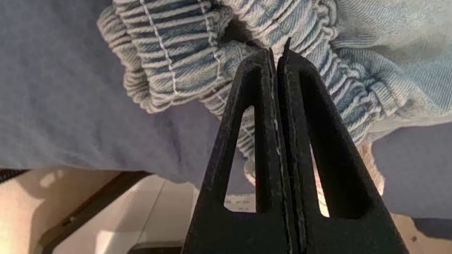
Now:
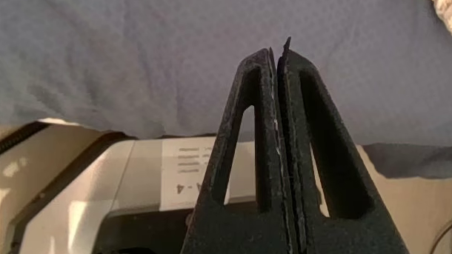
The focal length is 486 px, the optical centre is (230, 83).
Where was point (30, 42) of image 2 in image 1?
[59, 116]
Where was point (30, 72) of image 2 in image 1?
[58, 143]
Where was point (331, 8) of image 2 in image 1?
hidden
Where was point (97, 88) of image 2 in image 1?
[125, 159]
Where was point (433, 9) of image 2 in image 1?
out of view
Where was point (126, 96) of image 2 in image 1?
[154, 168]
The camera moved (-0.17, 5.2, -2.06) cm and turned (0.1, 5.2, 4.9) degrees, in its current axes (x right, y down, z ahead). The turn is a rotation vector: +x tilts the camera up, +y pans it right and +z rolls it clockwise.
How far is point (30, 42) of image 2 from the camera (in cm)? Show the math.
In image 1: (59, 116)
Lens distortion: small
Corrected for the turn = (59, 116) rotated by (-0.1, -5.2, -4.9) degrees = (11, 135)
Parallax in y = 135 - 42 = 93 px
Pixels from centre = 135 - 83 = 52 px
Depth = (focal length * move down - pixels from centre * move ahead) / parallax = (486 * 5.2 - 52 * (-2.06)) / 93 = (2527.2 - (-107.12)) / 93 = 2634.32 / 93 = 28.3 cm
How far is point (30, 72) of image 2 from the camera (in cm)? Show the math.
In image 1: (58, 143)
Lens distortion: small
Corrected for the turn = (58, 143) rotated by (-0.1, -5.2, -4.9) degrees = (13, 163)
Parallax in y = 163 - 72 = 91 px
Pixels from centre = 163 - 83 = 80 px
Depth = (focal length * move down - pixels from centre * move ahead) / parallax = (486 * 5.2 - 80 * (-2.06)) / 91 = (2527.2 - (-164.8)) / 91 = 2692 / 91 = 29.6 cm
